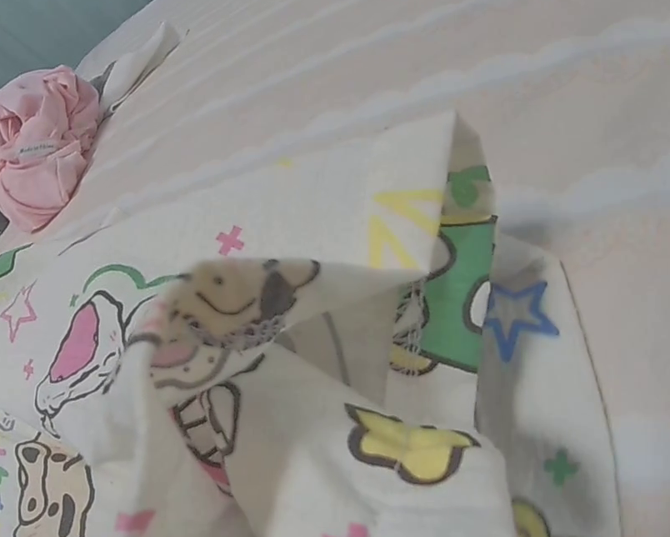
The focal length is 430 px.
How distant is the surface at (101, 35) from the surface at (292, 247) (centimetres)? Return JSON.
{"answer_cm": 194.3}
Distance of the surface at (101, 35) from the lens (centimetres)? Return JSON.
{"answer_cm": 149.3}
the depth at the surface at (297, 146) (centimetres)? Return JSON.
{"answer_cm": 22.1}
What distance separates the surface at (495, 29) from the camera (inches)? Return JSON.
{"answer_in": 7.7}
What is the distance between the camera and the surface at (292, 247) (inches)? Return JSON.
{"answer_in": 3.5}
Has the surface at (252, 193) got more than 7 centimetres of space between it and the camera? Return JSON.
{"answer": true}
